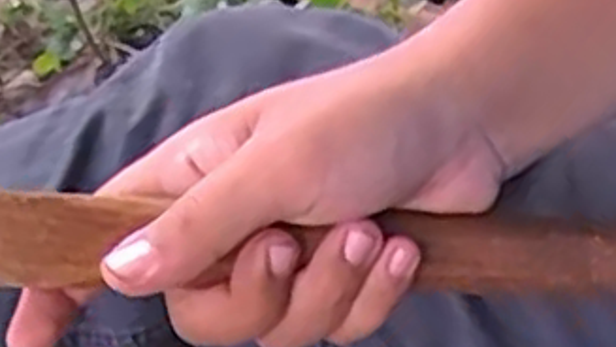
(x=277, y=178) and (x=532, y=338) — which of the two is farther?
(x=532, y=338)

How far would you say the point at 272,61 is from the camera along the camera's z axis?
520 mm

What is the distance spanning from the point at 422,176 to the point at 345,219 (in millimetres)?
30

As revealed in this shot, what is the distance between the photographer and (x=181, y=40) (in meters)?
0.551

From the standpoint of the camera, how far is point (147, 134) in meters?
0.518

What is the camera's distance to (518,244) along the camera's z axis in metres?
0.371

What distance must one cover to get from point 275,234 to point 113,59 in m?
0.700

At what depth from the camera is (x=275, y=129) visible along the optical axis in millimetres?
327

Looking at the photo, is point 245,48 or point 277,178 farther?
point 245,48

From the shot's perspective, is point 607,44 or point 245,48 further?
point 245,48

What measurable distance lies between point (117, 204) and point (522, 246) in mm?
135

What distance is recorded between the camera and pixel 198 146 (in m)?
0.347

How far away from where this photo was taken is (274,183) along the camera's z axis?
1.041 ft

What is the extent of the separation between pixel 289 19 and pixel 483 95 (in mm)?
219

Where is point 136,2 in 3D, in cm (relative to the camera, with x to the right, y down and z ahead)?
(-16.3, -16.2, 104.8)

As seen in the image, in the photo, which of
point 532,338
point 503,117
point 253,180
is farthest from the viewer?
point 532,338

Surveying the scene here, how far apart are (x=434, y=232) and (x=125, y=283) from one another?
0.105 meters

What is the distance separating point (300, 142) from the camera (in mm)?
317

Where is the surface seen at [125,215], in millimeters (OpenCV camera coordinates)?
(-55, 13, 333)

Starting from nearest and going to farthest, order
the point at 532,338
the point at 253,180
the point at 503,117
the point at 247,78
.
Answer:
the point at 253,180 < the point at 503,117 < the point at 532,338 < the point at 247,78

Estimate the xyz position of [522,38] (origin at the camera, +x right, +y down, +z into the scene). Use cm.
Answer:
(6.9, -4.3, 35.8)

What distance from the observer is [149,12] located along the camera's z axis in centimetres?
106.5

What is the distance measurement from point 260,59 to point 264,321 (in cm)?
20.8
